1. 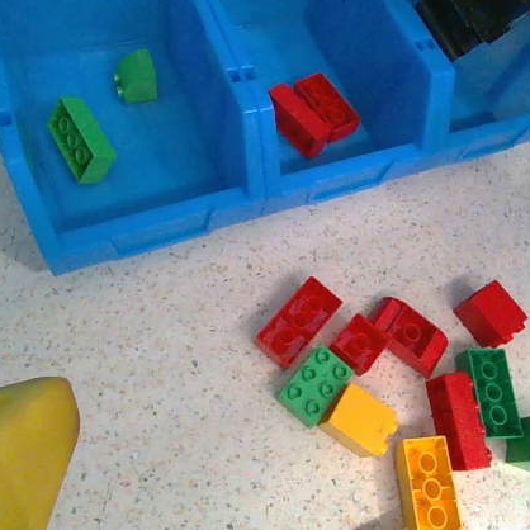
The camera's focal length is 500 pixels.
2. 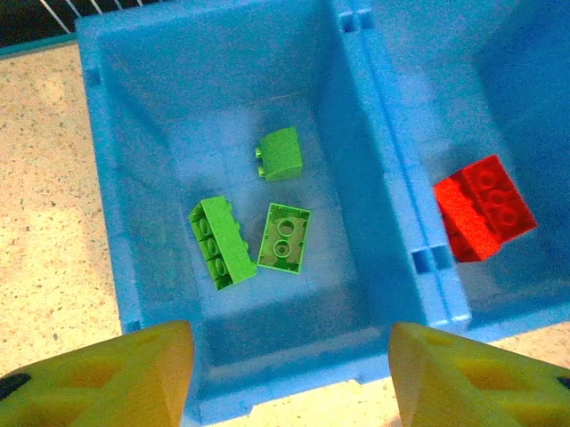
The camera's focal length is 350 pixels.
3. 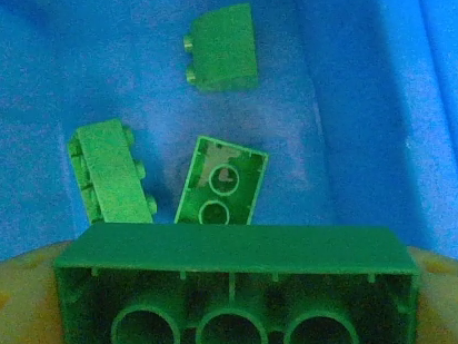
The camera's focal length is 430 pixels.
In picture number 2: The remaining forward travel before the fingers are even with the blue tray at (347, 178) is 16.2 cm.
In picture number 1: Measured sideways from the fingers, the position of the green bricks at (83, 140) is 17.4 cm left.
